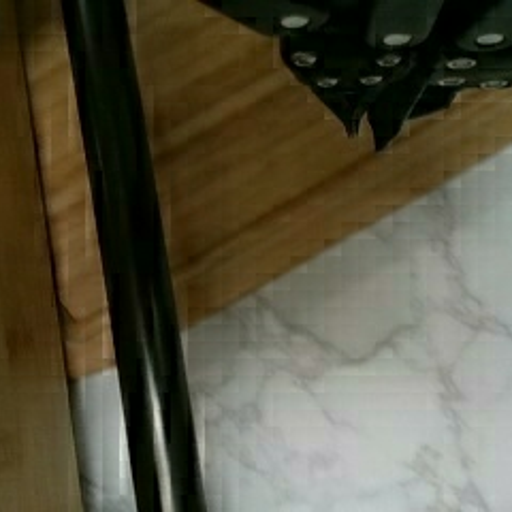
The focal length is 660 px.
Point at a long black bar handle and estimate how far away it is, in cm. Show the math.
Pixel: (118, 158)
Edge pixels: (102, 260), (165, 251)
Apparent size = sqrt((165 - 102)**2 + (260 - 251)**2) = 64 px
True size ~ 2.1 cm
Distance = focal length * true size / apparent size = 660 * 2.1 / 64 = 21.7 cm
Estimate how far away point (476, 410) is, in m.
0.280
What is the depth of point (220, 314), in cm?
29.6
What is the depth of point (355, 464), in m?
0.282
